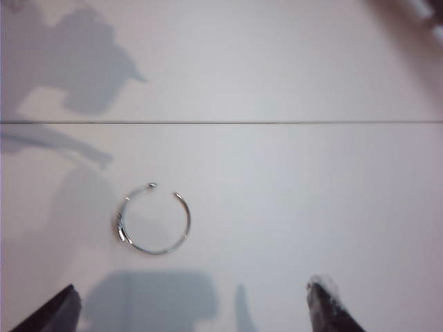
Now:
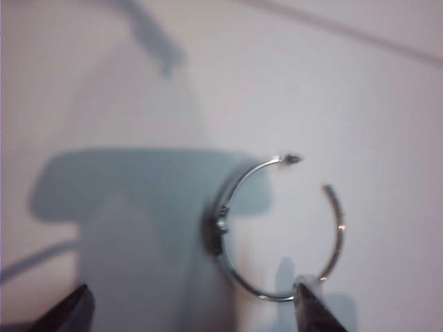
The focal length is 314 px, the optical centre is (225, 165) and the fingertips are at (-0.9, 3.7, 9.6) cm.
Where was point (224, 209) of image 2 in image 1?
[119, 214]
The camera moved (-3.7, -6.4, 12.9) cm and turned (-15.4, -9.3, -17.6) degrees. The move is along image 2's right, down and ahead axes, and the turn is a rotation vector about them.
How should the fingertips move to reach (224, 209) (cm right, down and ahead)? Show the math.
In image 1: (119, 214)
Lens distortion: small
Without the rotation = (119, 214) rotated by (15.4, 9.3, 17.6) degrees = (176, 104)
Parallax in y = 104 - 209 = -105 px
Pixels from centre = 104 - 165 = -61 px
Depth = (focal length * move down - pixels from centre * move ahead) / parallax = (314 * (-6.4) - (-61) * 12.9) / (-105) = (-2009.6 - (-786.9)) / (-105) = -1222.7 / (-105) = 11.6 cm
Right of the camera = (x - centre x) * depth / focal length = (224 - 225) * 11.6 / 314 = 0.0 cm
Down from the camera = (y - centre y) * depth / focal length = (209 - 165) * 11.6 / 314 = 1.6 cm
Offset = (right, down, depth) - fingertips = (0.0, 1.6, 11.6) - (-0.9, 3.7, 9.6) = (0.9, -2.1, 2.0) cm
If I closed now, would that point be between the fingertips? no
